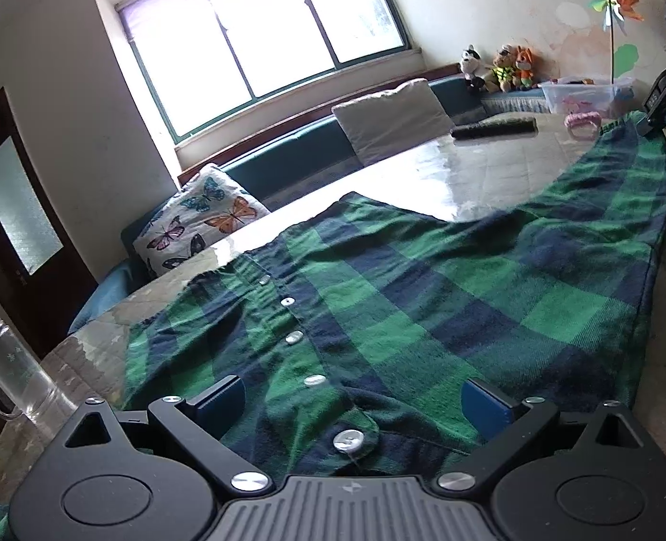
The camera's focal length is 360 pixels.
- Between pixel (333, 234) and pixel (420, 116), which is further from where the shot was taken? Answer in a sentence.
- I'd go with pixel (420, 116).
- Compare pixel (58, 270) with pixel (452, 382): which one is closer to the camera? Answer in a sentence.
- Pixel (452, 382) is closer to the camera.
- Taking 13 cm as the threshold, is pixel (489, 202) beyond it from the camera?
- yes
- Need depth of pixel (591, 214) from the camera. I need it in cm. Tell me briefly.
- About 23.1 cm from the camera.
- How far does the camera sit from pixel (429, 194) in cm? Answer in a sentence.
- That's 40.3 cm.
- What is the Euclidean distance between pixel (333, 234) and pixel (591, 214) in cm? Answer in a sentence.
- The distance is about 27.0 cm.
